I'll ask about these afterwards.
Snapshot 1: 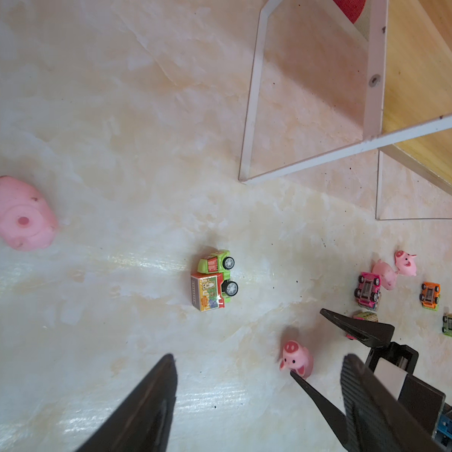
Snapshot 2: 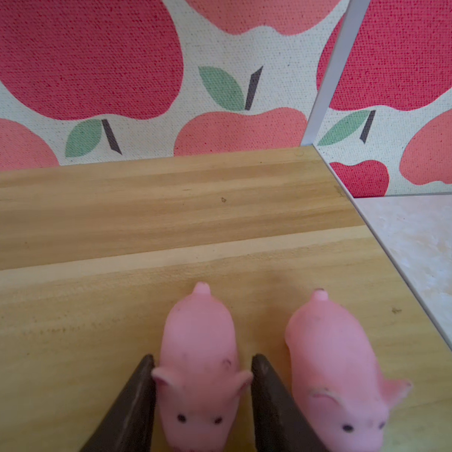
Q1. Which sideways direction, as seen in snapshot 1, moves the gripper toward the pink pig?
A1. Left

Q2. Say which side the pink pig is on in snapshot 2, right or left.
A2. Right

